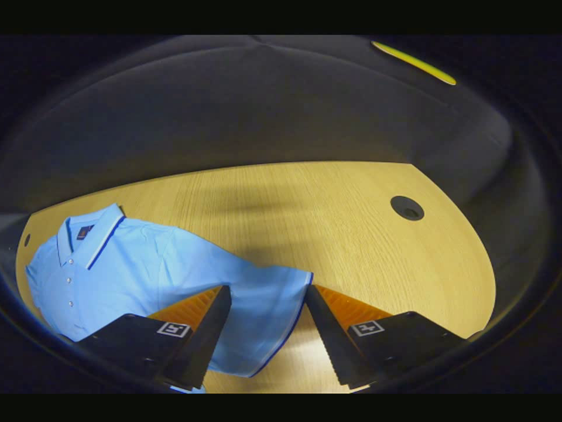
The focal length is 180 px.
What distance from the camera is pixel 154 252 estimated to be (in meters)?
0.156

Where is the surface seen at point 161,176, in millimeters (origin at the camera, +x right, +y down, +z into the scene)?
(-211, -77, 257)

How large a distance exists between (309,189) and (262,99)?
151 mm

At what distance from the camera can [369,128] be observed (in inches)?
9.00

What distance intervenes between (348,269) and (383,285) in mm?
47

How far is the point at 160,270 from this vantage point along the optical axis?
5.65 inches

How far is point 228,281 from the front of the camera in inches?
5.71

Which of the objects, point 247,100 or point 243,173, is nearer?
point 247,100

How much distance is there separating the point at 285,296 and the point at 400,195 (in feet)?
0.805

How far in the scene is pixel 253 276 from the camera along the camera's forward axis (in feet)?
0.486

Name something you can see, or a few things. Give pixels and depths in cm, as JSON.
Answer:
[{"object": "table", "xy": [348, 234], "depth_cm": 18.6}, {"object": "shirt", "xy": [143, 264], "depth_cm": 14.4}]

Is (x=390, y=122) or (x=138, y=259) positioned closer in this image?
(x=138, y=259)

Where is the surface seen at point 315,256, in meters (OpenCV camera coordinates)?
(0.034, 0.050, 0.168)

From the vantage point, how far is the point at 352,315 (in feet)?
0.276

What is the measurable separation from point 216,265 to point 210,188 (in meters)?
0.131

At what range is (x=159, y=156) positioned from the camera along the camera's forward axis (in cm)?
21.3

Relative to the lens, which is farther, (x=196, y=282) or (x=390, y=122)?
(x=390, y=122)

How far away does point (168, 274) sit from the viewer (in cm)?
14.3
